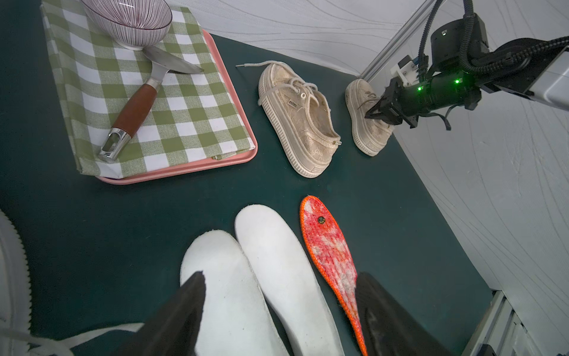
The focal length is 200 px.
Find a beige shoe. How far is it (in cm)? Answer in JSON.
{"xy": [291, 99], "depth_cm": 35.2}
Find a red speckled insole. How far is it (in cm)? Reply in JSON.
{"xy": [324, 240], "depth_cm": 31.3}
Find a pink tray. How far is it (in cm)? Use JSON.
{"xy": [208, 163], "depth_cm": 28.4}
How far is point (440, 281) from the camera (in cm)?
41.4
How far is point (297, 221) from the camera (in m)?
0.319
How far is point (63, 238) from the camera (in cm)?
18.7
